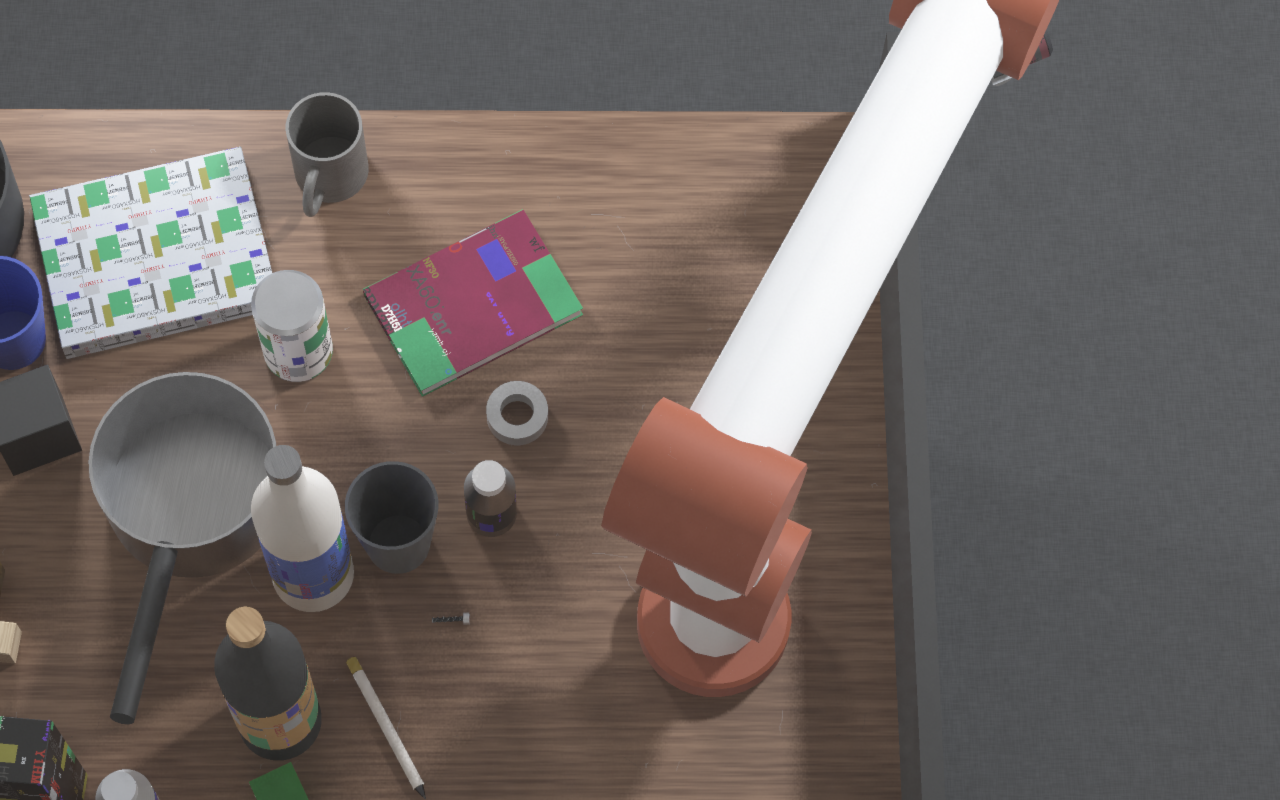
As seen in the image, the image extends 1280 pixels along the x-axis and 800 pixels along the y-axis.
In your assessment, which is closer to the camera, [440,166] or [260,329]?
[260,329]

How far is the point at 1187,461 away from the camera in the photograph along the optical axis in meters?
3.579

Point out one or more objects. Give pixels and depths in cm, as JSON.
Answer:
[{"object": "bottle", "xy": [267, 686], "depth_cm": 235.7}]

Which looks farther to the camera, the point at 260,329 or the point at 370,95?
the point at 370,95

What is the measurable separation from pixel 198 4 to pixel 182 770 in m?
1.526

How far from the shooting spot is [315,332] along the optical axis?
2.593 m

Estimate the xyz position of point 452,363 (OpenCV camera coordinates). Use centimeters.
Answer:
(-17.8, -3.5, 267.3)

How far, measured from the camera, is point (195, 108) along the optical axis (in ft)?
12.227

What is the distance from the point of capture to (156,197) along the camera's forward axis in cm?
271.5

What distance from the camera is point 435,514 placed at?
252.0cm

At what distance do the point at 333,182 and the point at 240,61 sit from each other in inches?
43.28

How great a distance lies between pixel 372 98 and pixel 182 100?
0.251 m

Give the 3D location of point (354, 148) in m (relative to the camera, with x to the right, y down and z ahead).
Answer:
(-0.271, -0.239, 2.673)

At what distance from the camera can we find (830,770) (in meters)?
2.555

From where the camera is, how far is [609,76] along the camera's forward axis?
375.9 centimetres

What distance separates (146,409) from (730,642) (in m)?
0.588

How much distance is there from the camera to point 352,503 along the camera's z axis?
253.9cm

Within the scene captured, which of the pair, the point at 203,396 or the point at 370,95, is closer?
the point at 203,396
